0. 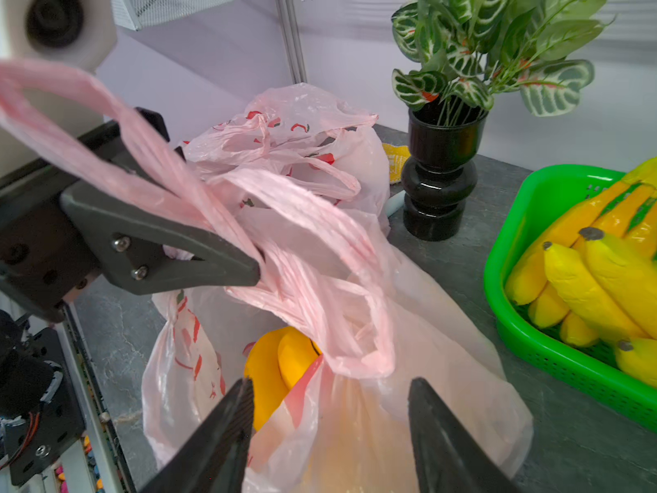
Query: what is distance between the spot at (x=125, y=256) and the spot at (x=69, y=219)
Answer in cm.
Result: Looks like 2.4 centimeters.
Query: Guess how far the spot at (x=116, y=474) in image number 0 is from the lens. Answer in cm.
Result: It's roughly 30.6 centimeters from the lens.
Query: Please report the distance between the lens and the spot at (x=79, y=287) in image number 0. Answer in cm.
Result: 13.6 centimeters from the camera.
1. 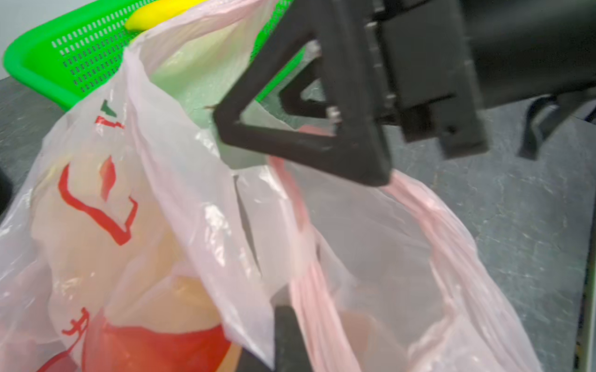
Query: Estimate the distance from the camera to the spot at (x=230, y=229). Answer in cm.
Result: About 9.2 centimeters from the camera.
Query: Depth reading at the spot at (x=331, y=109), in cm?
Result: That's 10.1 centimeters.
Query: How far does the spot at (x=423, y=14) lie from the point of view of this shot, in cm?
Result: I'd say 9.1 centimeters.
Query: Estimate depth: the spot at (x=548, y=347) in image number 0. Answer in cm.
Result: 23.4 centimeters from the camera.
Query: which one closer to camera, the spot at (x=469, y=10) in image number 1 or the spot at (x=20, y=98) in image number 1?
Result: That's the spot at (x=469, y=10) in image number 1.
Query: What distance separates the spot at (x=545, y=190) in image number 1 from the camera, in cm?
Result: 38.3 centimeters.
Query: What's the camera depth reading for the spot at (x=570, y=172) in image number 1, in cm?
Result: Somewhere near 40.5 centimeters.
